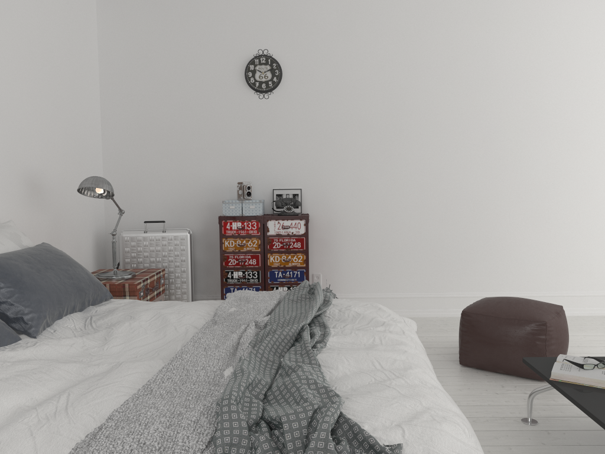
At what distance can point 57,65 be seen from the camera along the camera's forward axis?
12.6ft

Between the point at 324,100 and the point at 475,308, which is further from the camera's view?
the point at 324,100

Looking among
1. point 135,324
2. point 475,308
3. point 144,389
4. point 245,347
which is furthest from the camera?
point 475,308

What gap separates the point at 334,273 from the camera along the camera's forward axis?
4676 mm

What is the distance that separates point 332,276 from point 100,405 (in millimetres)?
3318

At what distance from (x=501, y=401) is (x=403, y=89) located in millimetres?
2758

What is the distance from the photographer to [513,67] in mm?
4519

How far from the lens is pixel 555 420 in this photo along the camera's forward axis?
2.58 meters

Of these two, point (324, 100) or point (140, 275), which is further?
point (324, 100)

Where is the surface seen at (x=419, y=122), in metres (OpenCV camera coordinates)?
(1.02, -0.91, 4.57)

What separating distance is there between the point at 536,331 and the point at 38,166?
11.0 ft

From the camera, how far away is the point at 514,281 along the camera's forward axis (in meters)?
4.65

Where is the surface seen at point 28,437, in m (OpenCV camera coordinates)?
(-0.69, 0.53, 1.32)

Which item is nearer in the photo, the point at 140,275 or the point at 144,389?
the point at 144,389

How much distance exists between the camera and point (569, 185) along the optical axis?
458 centimetres

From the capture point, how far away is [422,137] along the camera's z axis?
4.58 m

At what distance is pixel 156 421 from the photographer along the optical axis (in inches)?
51.2

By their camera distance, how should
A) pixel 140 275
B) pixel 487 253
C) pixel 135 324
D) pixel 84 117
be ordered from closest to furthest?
pixel 135 324 → pixel 140 275 → pixel 84 117 → pixel 487 253

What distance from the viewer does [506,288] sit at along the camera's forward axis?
4.66 m

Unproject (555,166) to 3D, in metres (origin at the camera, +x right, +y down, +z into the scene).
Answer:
(2.20, -0.53, 4.57)

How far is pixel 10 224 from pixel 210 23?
2.48 metres

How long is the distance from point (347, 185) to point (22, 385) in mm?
3361

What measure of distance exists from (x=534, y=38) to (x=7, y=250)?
14.1ft
